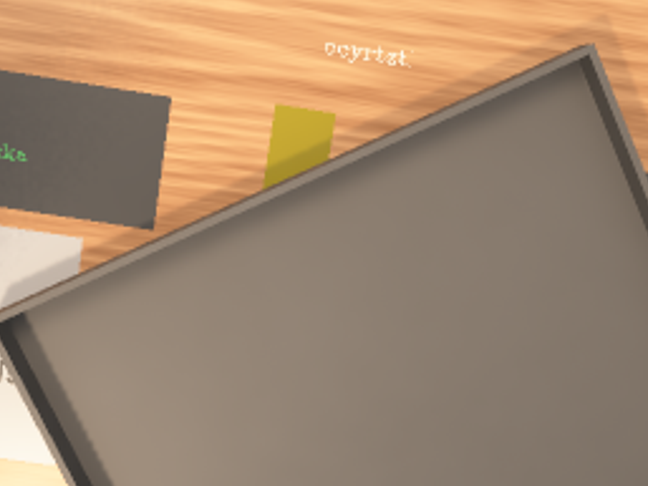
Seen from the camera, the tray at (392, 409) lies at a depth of 37.2 centimetres.
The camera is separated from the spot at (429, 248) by 36.3 centimetres.
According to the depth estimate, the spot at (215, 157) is 35.8 centimetres from the camera.
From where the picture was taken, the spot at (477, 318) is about 36.8 centimetres away.
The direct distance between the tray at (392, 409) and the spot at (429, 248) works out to 6.4 centimetres.
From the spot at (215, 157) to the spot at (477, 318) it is 11.6 centimetres.
